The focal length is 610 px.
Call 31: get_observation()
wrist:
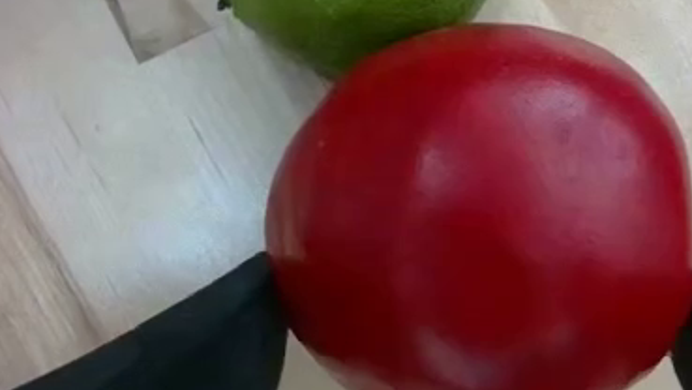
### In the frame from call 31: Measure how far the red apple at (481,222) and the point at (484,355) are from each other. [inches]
0.7 inches

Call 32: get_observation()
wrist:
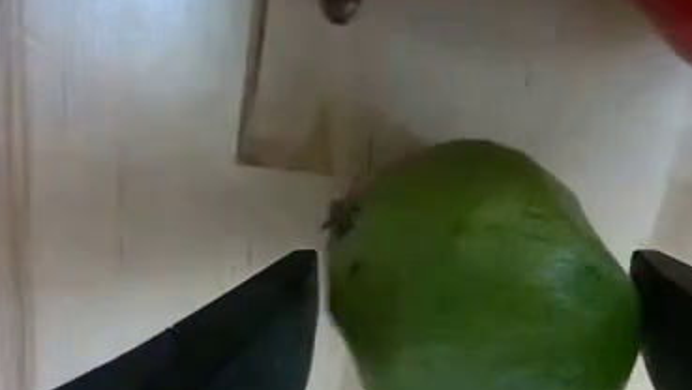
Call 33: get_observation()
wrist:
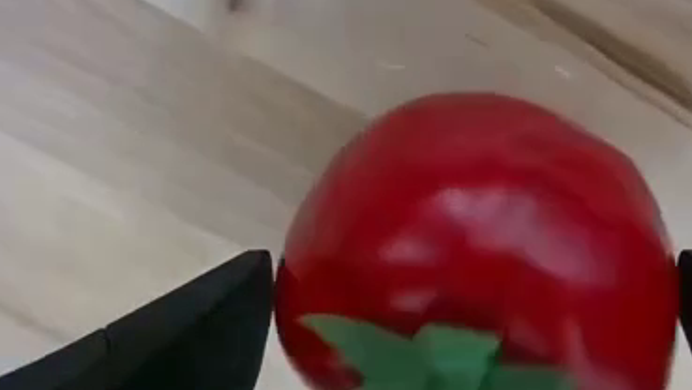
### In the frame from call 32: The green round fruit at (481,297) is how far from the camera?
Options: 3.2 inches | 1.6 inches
3.2 inches

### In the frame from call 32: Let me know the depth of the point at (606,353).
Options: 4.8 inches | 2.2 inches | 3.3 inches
3.3 inches

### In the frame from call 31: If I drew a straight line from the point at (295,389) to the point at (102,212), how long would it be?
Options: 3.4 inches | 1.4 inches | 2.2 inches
2.2 inches

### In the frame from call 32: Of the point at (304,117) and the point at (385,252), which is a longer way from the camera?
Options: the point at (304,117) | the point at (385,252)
the point at (304,117)

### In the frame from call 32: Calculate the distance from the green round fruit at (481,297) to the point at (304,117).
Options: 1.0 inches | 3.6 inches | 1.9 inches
1.9 inches

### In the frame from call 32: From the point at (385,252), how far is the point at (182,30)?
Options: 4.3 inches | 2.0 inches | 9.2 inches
2.0 inches

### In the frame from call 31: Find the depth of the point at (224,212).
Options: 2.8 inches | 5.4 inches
5.4 inches

